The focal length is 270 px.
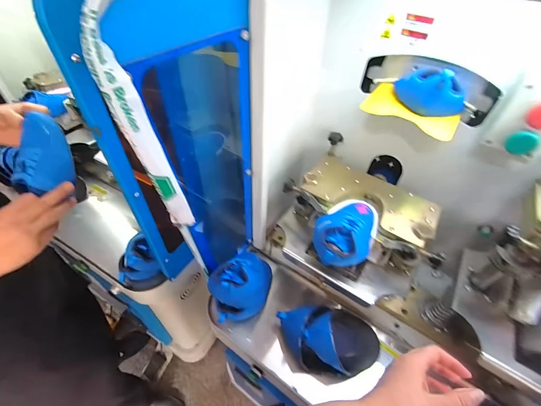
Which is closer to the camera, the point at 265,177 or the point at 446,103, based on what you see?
the point at 446,103

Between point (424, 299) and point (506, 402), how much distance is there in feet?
0.73

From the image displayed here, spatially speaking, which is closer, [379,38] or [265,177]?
[379,38]

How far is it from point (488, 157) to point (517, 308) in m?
0.27

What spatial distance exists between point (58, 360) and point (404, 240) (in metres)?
0.84

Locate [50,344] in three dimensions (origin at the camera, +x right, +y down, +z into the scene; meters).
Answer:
(-0.519, 0.335, 0.629)

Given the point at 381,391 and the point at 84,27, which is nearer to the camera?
the point at 84,27

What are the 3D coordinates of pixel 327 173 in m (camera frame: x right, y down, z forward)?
(0.134, -0.070, 0.628)

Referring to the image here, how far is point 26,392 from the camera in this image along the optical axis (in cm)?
56.7

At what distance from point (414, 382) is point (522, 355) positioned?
0.33 m

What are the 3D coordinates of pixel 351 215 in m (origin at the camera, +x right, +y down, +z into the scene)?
(0.166, 0.026, 0.544)

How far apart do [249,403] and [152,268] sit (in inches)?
34.94

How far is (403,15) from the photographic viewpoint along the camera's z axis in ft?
1.53

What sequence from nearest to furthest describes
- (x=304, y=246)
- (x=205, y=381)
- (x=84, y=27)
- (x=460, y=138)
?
(x=84, y=27), (x=460, y=138), (x=304, y=246), (x=205, y=381)

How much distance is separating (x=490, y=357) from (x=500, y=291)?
12.3 centimetres

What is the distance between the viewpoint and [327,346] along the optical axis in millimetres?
523

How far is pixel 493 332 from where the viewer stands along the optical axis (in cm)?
44.2

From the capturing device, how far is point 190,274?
85.6 centimetres

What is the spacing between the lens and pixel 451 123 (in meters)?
0.47

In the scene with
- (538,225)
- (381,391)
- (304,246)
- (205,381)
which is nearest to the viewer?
(381,391)

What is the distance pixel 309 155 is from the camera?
764 mm

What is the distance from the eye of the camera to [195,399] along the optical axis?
1.18m

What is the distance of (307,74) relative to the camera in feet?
2.00
